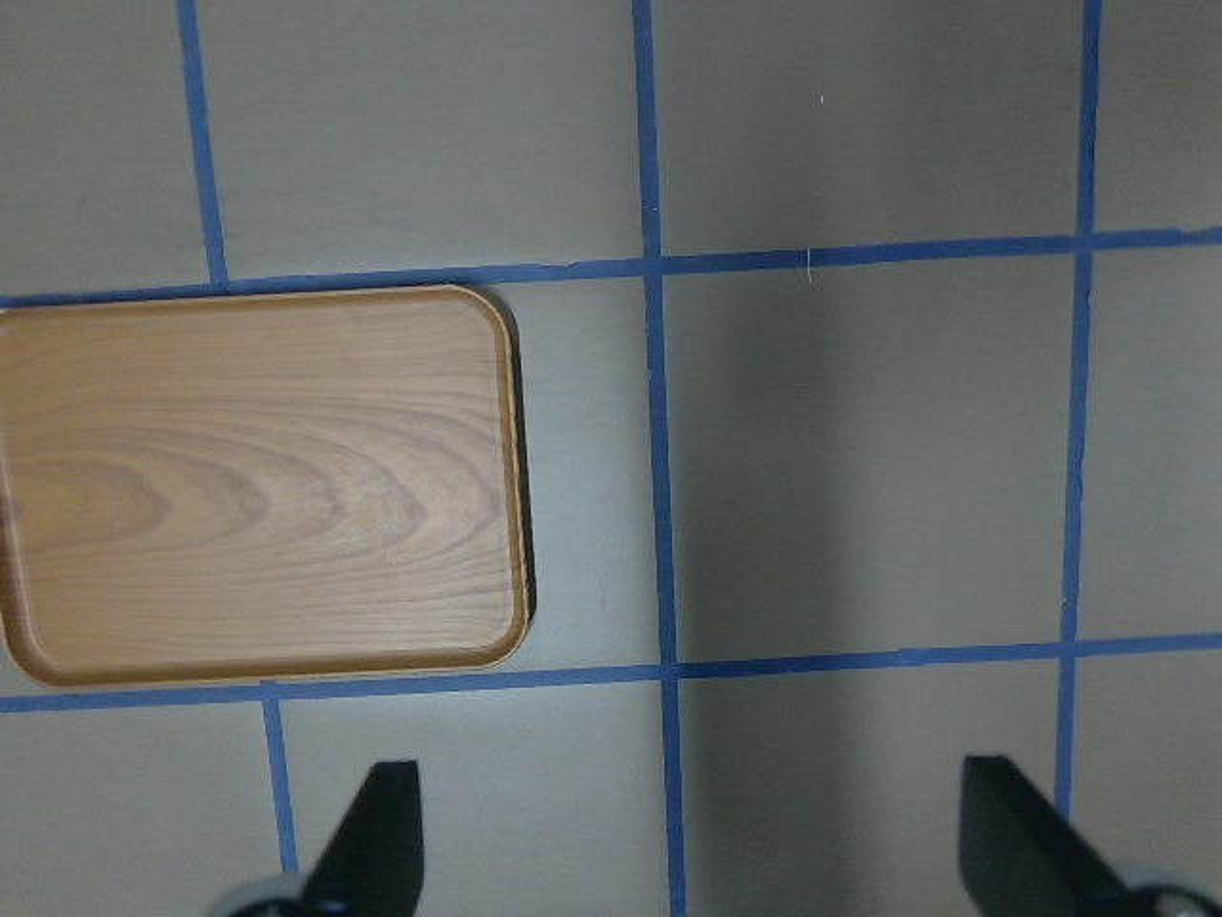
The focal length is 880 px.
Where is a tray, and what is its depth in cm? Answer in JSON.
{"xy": [251, 488], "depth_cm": 51.4}
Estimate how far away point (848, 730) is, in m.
0.542
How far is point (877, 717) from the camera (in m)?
0.541
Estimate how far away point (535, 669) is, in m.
0.535
